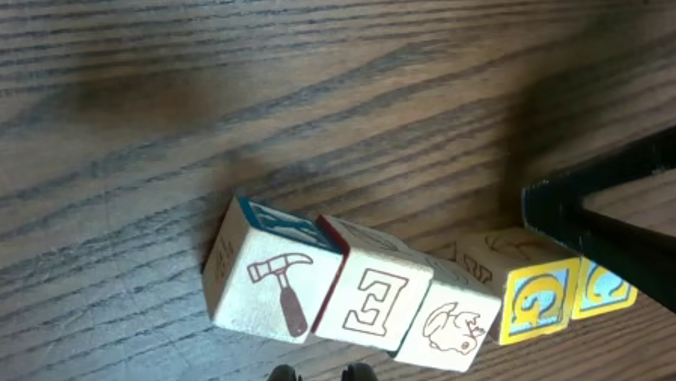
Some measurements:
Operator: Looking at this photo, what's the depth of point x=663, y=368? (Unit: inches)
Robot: 10 inches
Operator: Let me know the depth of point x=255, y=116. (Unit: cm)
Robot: 15 centimeters
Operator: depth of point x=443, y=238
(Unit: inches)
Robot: 7 inches
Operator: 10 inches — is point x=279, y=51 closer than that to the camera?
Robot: Yes
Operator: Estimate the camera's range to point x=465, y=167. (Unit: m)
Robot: 0.18 meters
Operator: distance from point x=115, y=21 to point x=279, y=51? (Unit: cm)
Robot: 4 centimeters
